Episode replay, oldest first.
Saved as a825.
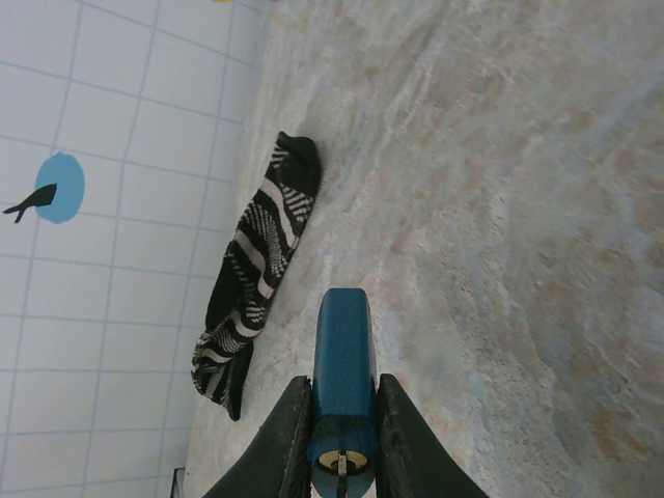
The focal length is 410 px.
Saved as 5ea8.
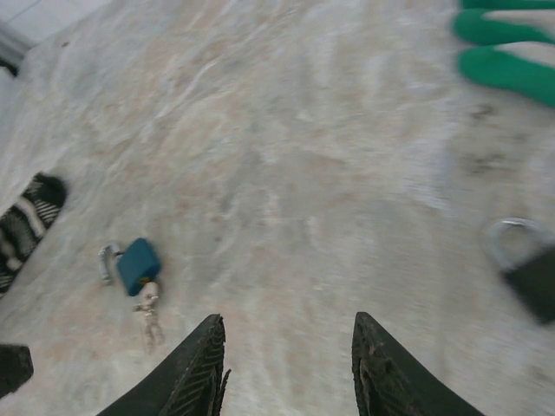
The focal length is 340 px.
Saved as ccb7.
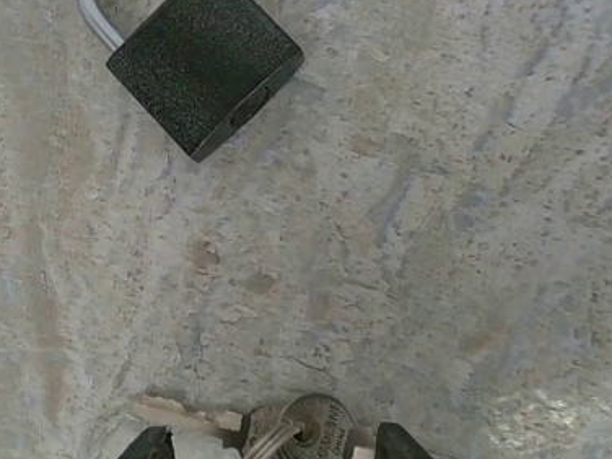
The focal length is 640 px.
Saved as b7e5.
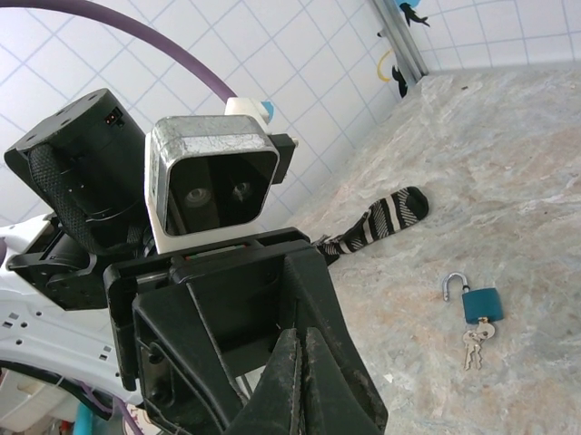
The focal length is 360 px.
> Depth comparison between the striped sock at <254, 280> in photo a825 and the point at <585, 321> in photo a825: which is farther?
Between the striped sock at <254, 280> in photo a825 and the point at <585, 321> in photo a825, the object deeper in the scene is the striped sock at <254, 280> in photo a825.
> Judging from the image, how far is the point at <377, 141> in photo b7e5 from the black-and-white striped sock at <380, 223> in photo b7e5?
The estimated distance from the black-and-white striped sock at <380, 223> in photo b7e5 to the point at <377, 141> in photo b7e5 is 0.252 m.
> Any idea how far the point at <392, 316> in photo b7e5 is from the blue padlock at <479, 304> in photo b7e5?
The estimated distance from the blue padlock at <479, 304> in photo b7e5 to the point at <392, 316> in photo b7e5 is 0.112 m.
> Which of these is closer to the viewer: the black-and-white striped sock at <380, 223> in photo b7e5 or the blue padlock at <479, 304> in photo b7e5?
Depth-wise, of the black-and-white striped sock at <380, 223> in photo b7e5 and the blue padlock at <479, 304> in photo b7e5, the nearer is the blue padlock.
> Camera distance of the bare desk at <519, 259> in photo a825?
The distance between the lens and the bare desk at <519, 259> in photo a825 is 0.115 m.
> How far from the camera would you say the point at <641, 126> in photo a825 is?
The point at <641, 126> in photo a825 lies at roughly 0.091 m from the camera.
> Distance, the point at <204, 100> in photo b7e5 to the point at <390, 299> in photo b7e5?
Straight-line distance, the point at <204, 100> in photo b7e5 to the point at <390, 299> in photo b7e5: 0.501 m.
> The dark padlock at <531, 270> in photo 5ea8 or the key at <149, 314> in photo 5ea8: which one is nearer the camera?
Between the dark padlock at <531, 270> in photo 5ea8 and the key at <149, 314> in photo 5ea8, the one closer to the camera is the dark padlock.
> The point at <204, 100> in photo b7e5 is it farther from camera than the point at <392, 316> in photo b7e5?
yes
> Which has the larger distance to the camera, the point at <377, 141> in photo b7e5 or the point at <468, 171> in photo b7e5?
From the camera's viewpoint, the farther of the point at <377, 141> in photo b7e5 and the point at <468, 171> in photo b7e5 is the point at <377, 141> in photo b7e5.
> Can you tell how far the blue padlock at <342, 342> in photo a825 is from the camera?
The blue padlock at <342, 342> in photo a825 is at a depth of 0.091 m.
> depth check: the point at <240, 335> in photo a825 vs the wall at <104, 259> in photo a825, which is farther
Of the pair the point at <240, 335> in photo a825 and the wall at <104, 259> in photo a825, the one farther out is the wall at <104, 259> in photo a825.
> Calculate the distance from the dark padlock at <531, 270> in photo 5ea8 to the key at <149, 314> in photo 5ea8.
In the real scene, the dark padlock at <531, 270> in photo 5ea8 and the key at <149, 314> in photo 5ea8 are separated by 0.259 m, point to point.
